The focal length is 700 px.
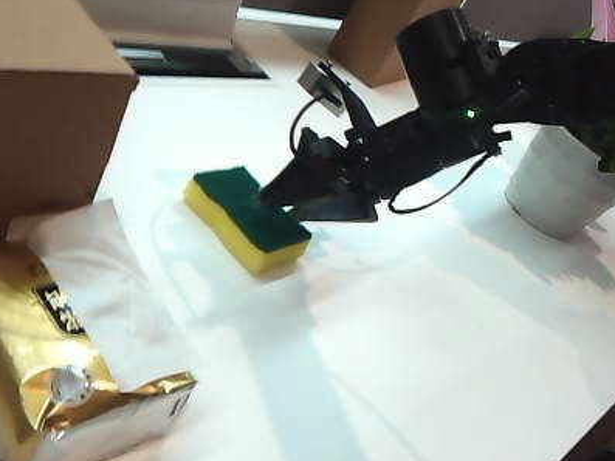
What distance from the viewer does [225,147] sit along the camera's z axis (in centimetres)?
74.5

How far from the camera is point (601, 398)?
73.4cm

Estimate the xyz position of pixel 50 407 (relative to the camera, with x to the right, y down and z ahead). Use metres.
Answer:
(-0.131, 0.091, 0.357)

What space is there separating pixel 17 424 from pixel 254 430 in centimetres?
17.0

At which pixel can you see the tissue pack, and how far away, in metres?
(48, 379), 0.366 metres

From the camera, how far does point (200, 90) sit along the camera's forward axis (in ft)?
2.678

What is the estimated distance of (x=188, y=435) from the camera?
45.3cm

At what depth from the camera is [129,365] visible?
39.4 cm

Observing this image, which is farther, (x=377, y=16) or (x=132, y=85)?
(x=377, y=16)

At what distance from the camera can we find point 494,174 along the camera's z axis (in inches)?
42.06

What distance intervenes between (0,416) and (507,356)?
49.7 cm

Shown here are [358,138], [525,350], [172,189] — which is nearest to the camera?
[358,138]

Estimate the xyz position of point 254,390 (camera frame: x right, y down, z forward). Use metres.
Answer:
(-0.038, 0.117, 0.509)

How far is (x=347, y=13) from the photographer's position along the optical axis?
1.080 m

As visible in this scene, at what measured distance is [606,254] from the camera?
3.414 feet

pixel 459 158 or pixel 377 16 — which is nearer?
pixel 459 158

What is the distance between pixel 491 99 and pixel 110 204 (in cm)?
28.5

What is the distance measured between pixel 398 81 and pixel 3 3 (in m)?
0.842
